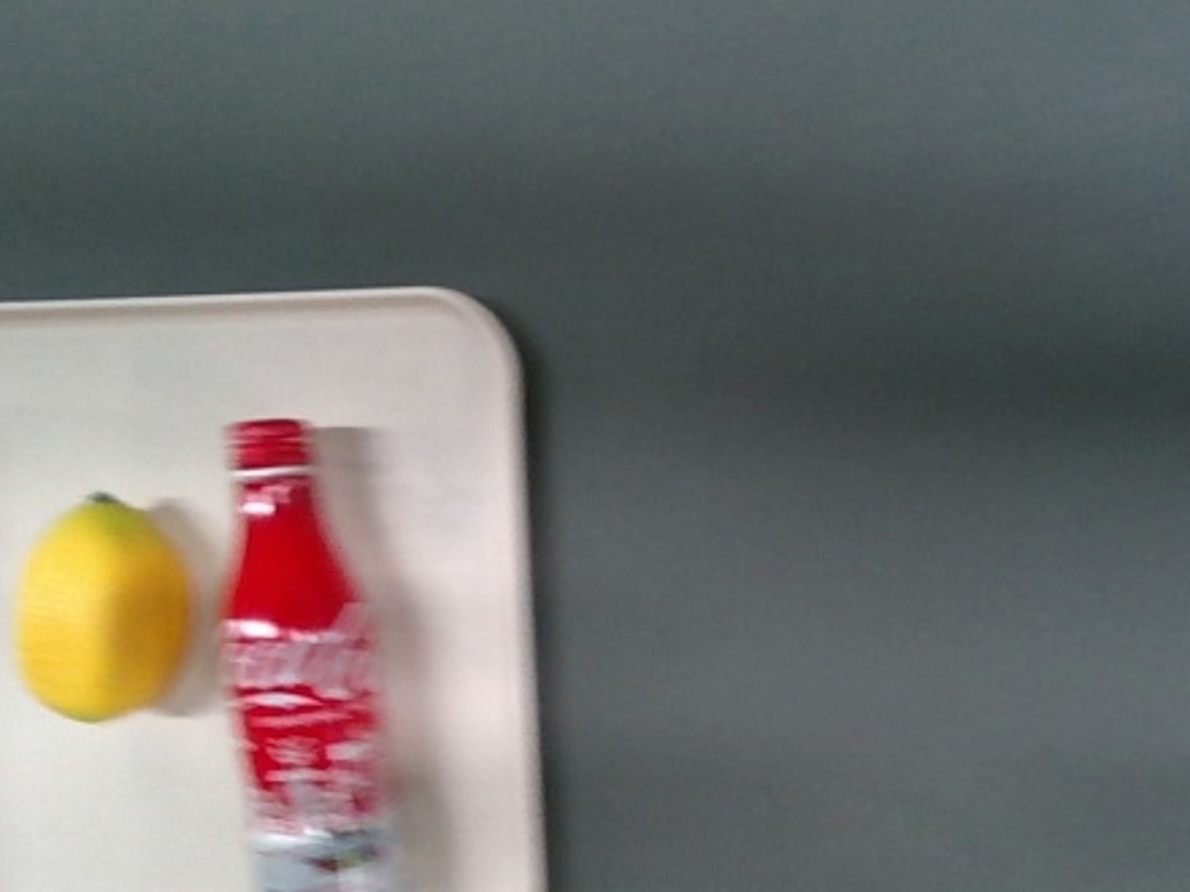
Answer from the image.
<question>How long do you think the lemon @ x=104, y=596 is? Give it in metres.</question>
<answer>Approximately 0.084 metres</answer>
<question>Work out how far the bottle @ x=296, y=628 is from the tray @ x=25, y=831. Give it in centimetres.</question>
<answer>Approximately 18.1 centimetres</answer>
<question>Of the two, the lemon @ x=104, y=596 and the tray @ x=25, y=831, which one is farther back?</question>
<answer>The tray</answer>
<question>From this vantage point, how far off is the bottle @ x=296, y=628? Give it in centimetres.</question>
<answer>Approximately 37.4 centimetres</answer>
